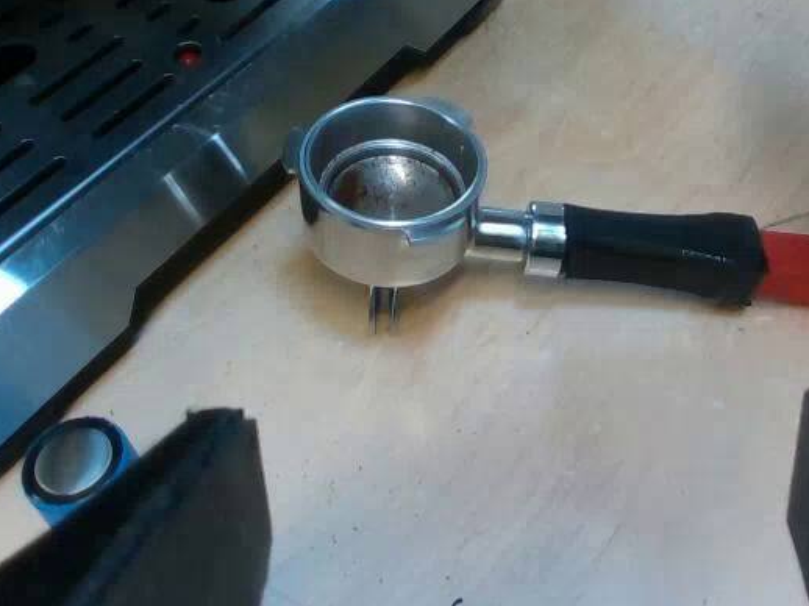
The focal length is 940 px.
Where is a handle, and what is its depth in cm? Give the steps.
Pixel: (709, 256)
Edge pixels: (566, 250), (766, 262)
Apparent span = √((766 − 566)² + (262 − 250)²) = 200 px
Physical span ≈ 6.8 cm
Distance = focal length × physical span ÷ apparent span = 940 × 6.8 ÷ 200 = 32.0 cm
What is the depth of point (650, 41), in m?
0.440
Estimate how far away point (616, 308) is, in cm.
34.2
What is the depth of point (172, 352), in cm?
33.0
